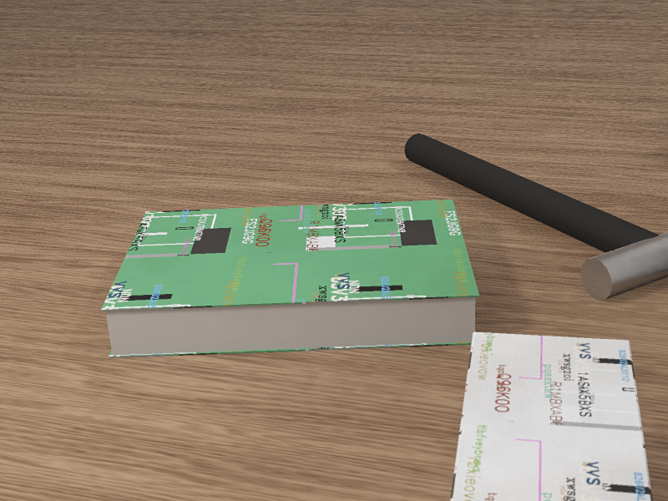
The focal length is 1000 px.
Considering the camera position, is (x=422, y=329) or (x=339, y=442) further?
(x=422, y=329)

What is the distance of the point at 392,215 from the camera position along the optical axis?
671 millimetres

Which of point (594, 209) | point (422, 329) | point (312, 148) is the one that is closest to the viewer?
point (422, 329)

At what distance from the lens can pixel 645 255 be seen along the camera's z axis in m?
0.61

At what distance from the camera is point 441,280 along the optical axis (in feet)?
1.90

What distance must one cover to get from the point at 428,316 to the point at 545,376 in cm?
17.0

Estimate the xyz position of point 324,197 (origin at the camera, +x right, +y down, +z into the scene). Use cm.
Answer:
(-0.8, -4.2, 79.1)

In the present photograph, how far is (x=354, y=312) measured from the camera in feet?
1.86

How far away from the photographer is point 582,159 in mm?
844

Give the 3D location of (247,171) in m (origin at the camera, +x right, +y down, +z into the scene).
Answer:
(-0.074, -0.067, 0.854)

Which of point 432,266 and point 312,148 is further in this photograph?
point 312,148

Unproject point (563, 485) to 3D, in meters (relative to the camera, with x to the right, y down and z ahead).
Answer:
(0.077, 0.079, 0.338)

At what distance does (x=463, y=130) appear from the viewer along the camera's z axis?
3.045 feet

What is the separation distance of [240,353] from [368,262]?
9.6cm

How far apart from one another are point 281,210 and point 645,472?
38.6 centimetres

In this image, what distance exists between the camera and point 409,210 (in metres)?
0.68

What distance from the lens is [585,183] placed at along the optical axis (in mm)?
794

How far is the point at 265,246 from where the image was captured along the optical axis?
633 millimetres

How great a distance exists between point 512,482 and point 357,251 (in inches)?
11.56

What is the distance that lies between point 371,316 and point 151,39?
877mm

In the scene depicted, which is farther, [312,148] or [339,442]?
[312,148]

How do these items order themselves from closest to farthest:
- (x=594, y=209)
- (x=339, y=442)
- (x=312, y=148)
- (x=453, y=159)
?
(x=339, y=442), (x=594, y=209), (x=453, y=159), (x=312, y=148)

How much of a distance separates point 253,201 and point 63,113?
34.8 centimetres
